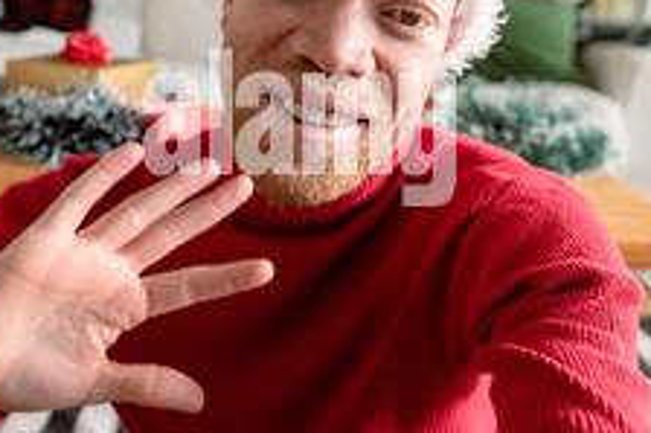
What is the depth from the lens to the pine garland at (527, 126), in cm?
149.6
